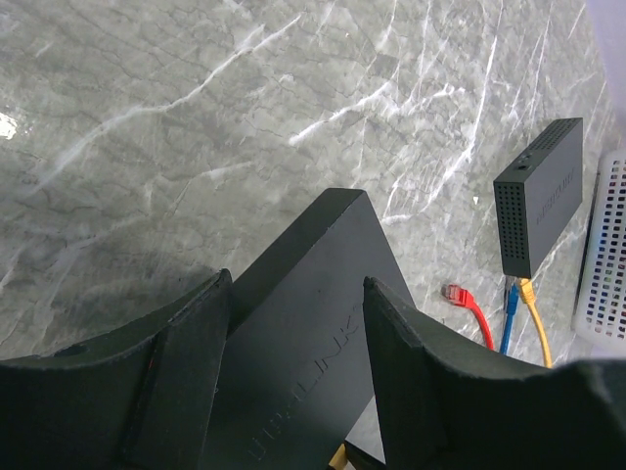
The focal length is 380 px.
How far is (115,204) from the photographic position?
13.2 centimetres

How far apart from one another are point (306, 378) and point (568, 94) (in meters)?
0.454

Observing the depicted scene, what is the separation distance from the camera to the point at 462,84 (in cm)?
27.4

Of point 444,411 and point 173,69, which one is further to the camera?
point 173,69

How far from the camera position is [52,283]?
0.123 meters

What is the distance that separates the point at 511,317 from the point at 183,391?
1.234ft

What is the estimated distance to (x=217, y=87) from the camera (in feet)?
0.497

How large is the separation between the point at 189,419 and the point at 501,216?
319 mm

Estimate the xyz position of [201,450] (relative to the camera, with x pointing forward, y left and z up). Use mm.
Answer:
(114, 33, -64)

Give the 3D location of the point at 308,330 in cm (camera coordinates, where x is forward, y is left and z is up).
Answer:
(16.9, 0.1, -4.1)

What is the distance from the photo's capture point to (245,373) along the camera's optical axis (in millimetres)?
148

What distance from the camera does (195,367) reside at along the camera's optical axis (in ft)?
0.347

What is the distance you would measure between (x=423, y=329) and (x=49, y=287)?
116mm

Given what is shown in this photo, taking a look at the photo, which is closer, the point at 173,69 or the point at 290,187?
the point at 173,69

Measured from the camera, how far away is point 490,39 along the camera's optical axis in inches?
11.58

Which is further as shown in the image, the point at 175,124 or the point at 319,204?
the point at 319,204

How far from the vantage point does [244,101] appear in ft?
0.526

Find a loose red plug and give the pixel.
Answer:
[455, 294]
